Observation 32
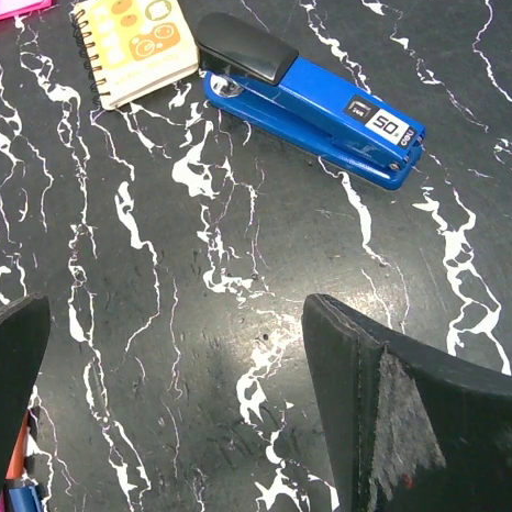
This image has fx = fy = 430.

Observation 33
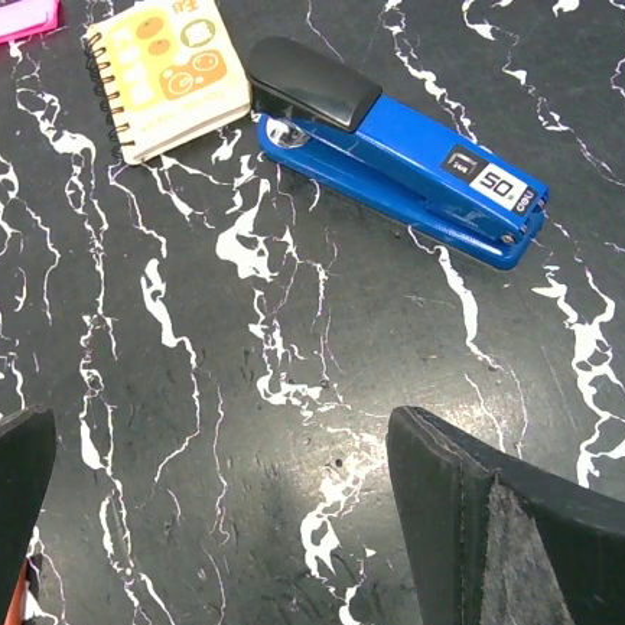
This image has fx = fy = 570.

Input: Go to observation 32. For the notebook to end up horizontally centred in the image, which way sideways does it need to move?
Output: right
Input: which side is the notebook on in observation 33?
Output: left
